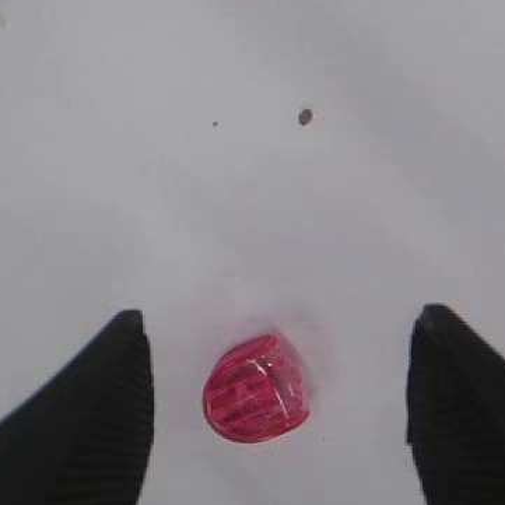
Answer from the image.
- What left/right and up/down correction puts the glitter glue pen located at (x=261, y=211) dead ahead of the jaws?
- This photo doesn't show any glitter glue pen.
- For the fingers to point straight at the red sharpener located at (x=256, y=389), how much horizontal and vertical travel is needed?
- left 0.006 m, down 0.118 m
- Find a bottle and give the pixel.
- The camera can't see the bottle from here.
